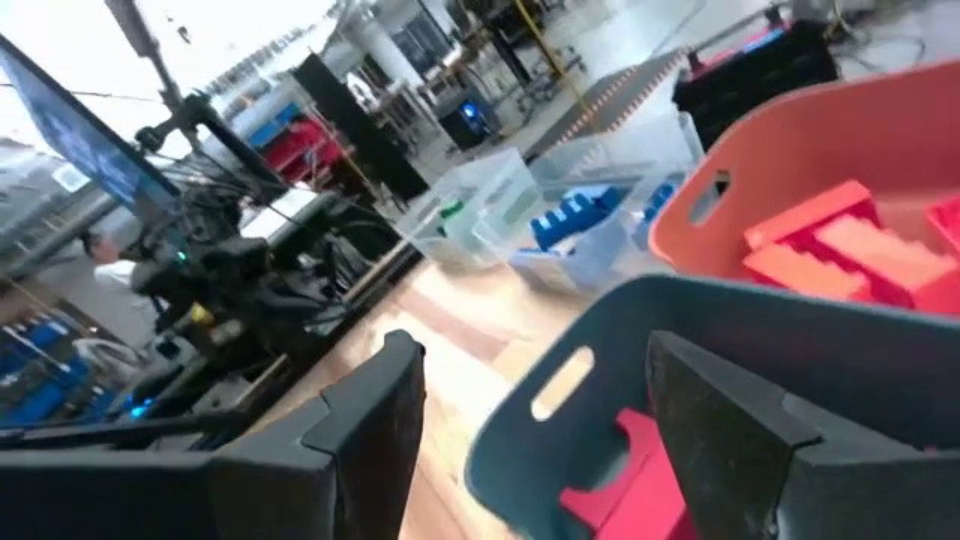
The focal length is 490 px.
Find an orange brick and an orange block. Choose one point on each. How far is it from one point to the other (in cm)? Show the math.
Orange brick: pixel (791, 225), depth ~ 27.8 cm
Orange block: pixel (785, 269), depth ~ 25.4 cm
Offset across the image ~ 3.1 cm
Depth offset = 27.8 - 25.4 = 2.4 cm
Straight-line distance = sqrt(offset across the image**2 + depth offset**2) = sqrt(3.1**2 + 2.4**2) = 3.9 cm
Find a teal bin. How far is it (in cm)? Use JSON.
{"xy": [864, 359], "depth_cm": 17.4}
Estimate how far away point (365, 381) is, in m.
0.080
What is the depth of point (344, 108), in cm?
426.5
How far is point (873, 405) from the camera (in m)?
0.184
